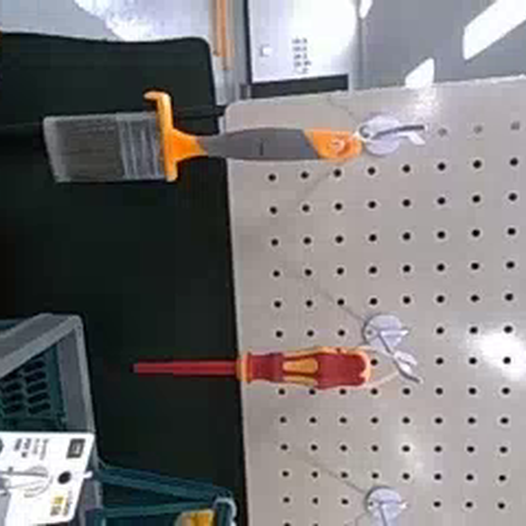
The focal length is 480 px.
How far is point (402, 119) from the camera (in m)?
0.402
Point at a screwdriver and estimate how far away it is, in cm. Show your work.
Pixel: (323, 367)
Edges: (134, 368), (371, 368)
Size in the image = 371 - 134 = 237 px
Actual size ≈ 18.7 cm
Depth = focal length × actual size / size in the image = 480 × 18.7 / 237 = 37.9 cm
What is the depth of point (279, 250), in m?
0.437
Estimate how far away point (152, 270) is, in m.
0.480
